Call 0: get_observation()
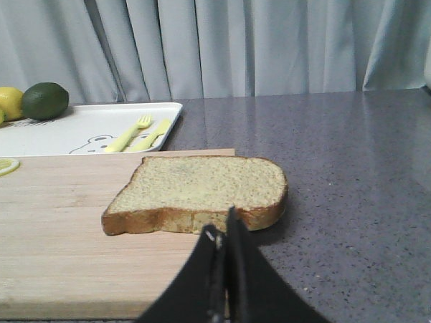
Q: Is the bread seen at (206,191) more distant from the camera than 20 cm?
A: Yes.
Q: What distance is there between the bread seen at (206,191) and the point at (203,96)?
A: About 51.0 cm.
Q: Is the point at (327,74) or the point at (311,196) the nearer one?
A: The point at (311,196).
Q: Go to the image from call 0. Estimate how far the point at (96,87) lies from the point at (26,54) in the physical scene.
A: About 15.9 cm.
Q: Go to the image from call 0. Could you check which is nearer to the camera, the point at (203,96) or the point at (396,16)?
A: The point at (396,16).
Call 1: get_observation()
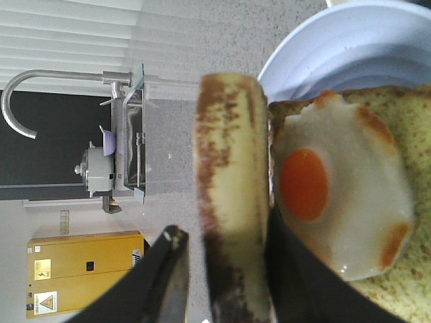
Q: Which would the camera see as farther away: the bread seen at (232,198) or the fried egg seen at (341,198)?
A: The fried egg.
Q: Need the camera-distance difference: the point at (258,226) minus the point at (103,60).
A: About -125.1 cm.
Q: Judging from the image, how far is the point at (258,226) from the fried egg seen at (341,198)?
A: About 7.3 cm.
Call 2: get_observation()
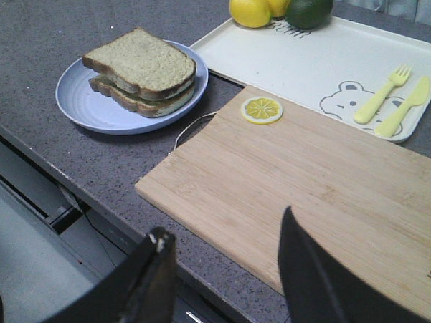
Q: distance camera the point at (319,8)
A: About 61.6 cm.
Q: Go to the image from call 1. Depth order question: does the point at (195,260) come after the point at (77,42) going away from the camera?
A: No.
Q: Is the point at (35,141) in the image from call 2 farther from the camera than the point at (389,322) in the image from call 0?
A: Yes.
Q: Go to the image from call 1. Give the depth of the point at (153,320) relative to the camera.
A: About 7.1 cm.
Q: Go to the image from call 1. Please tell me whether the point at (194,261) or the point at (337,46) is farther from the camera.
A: The point at (194,261).
